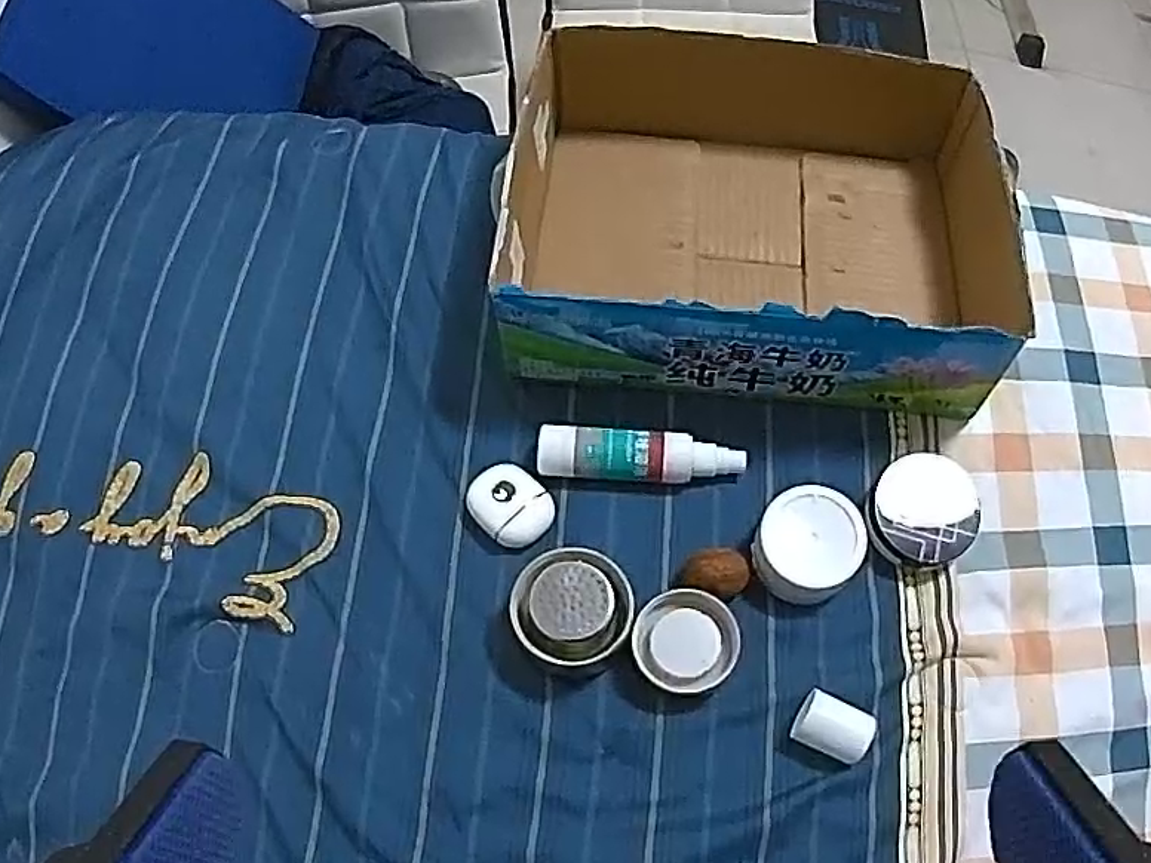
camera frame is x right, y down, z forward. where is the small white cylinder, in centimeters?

(12.8, 14.5, 50.2)

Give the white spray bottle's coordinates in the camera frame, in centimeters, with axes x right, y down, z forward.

(1.6, -1.3, 57.3)

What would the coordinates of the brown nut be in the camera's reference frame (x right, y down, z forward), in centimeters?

(6.2, 5.7, 54.6)

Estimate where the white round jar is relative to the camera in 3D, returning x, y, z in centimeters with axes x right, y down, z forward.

(12.0, 4.1, 54.1)

